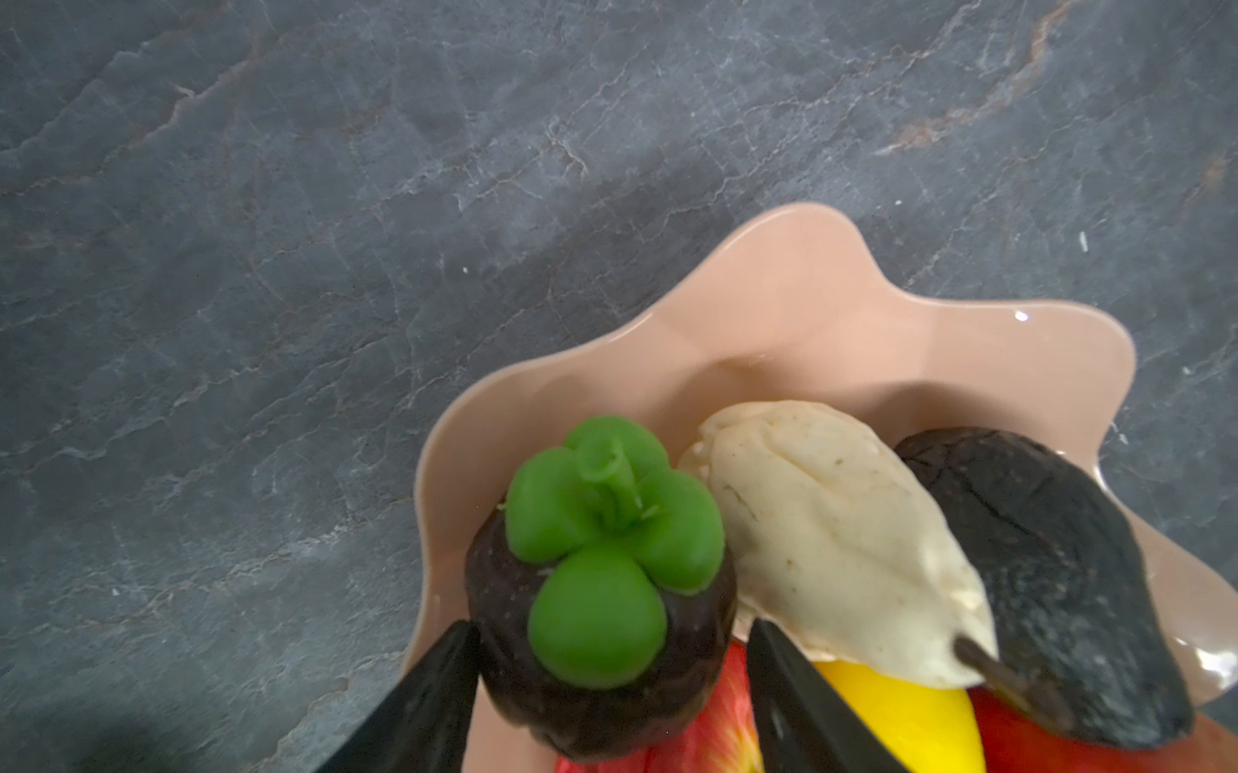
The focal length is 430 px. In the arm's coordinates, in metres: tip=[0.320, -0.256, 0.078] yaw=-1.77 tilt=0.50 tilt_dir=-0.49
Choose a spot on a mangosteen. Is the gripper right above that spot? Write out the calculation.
Mangosteen: pixel (588, 536)
Where the gripper would land: (611, 643)
Offset right in the picture ≈ -0.007 m
Offset up in the picture ≈ 0.027 m
Picture right, in the arm's axes = (cos(yaw), sin(yaw)) = (cos(-1.77), sin(-1.77)) = (-0.198, -0.980)
Picture up, in the arm's axes = (-sin(yaw), cos(yaw)) = (0.980, -0.198)
Move = offset right × picture right + offset up × picture up = -0.007 × (-0.198, -0.980) + 0.027 × (0.980, -0.198) = (0.028, 0.002) m
New position = tip + move = (0.320, -0.256) + (0.028, 0.002) = (0.348, -0.254) m
Distance to move = √(0.028² + 0.002²) = 0.028 m
Lined up (within 0.02 m)? 0.028 ≥ 0.02, so no
